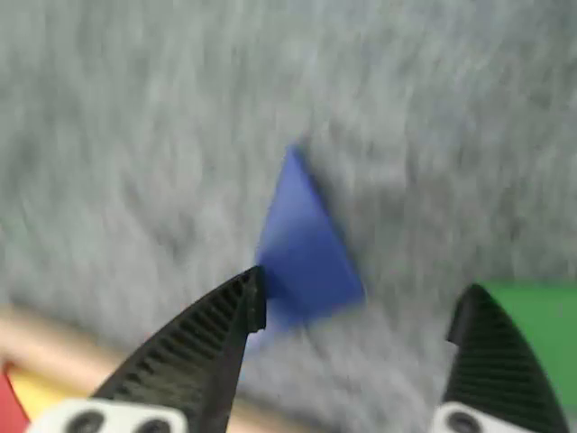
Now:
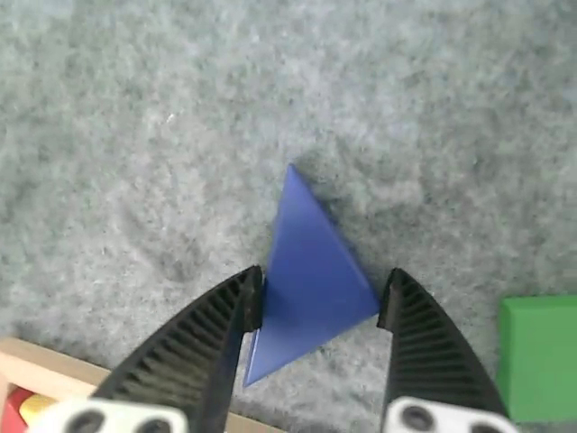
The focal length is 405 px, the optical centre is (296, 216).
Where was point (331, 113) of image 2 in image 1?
[326, 95]
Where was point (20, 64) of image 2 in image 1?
[32, 35]
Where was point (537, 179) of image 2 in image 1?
[517, 167]
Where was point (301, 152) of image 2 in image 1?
[296, 130]
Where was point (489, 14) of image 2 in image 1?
[477, 10]
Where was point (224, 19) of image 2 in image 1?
[229, 1]
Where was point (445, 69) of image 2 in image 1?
[435, 58]
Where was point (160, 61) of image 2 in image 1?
[166, 38]
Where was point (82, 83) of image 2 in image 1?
[91, 55]
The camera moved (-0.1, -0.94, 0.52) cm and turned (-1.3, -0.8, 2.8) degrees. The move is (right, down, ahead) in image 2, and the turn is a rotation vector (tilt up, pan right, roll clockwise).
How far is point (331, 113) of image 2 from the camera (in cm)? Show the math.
In image 1: (326, 95)
Lens distortion: small
With the camera's turn undone = (326, 95) rotated by (1.3, 0.8, -2.8) degrees = (326, 83)
Parallax in y = 83 - 113 = -30 px
Pixels from centre = 83 - 216 = -133 px
Depth = (focal length * move down - pixels from centre * move ahead) / parallax = (405 * (-0.94) - (-133) * 0.52) / (-30) = (-380.7 - (-69.16)) / (-30) = -311.54 / (-30) = 10.4 cm
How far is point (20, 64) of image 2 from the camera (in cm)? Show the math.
In image 1: (32, 35)
Lens distortion: small
With the camera's turn undone = (32, 35) rotated by (1.3, 0.8, -2.8) degrees = (29, 39)
Parallax in y = 39 - 64 = -25 px
Pixels from centre = 39 - 216 = -177 px
Depth = (focal length * move down - pixels from centre * move ahead) / parallax = (405 * (-0.94) - (-177) * 0.52) / (-25) = (-380.7 - (-92.04)) / (-25) = -288.66 / (-25) = 11.5 cm
